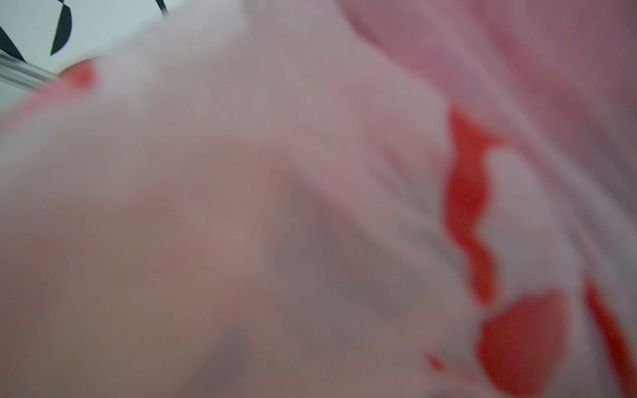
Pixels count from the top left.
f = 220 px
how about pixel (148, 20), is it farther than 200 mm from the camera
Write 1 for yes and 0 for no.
1
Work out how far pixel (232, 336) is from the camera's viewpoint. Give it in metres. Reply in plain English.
The depth of pixel (232, 336) is 0.152 m.
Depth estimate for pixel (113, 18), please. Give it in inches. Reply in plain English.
In this image, the depth of pixel (113, 18) is roughly 13.5 in.
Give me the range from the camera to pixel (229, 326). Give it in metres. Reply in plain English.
From where the picture was taken, pixel (229, 326) is about 0.152 m away.
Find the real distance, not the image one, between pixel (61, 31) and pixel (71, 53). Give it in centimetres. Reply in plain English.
The distance from pixel (61, 31) to pixel (71, 53) is 3.0 cm.
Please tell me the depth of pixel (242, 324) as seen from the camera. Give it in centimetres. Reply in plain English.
Measured from the camera, pixel (242, 324) is 15.0 cm away.
